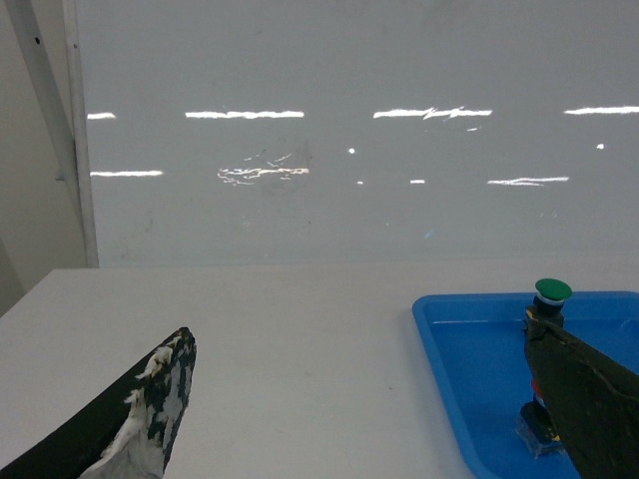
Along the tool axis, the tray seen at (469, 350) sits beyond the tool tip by 28.1 cm.
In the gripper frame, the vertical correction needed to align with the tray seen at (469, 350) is 28.3 cm down.
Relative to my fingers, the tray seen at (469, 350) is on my right.
